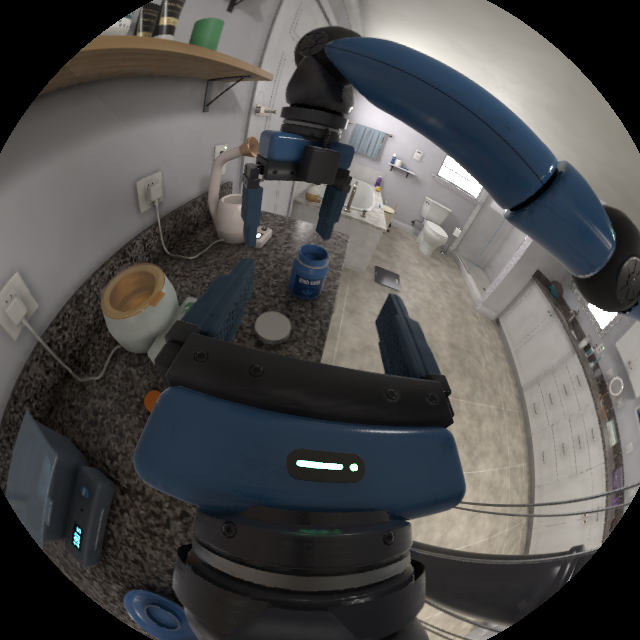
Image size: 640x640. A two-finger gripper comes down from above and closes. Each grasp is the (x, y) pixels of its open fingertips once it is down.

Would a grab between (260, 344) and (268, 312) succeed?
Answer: Yes

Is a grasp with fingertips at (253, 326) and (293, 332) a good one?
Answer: Yes

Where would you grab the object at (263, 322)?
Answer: [[250, 326], [295, 332]]

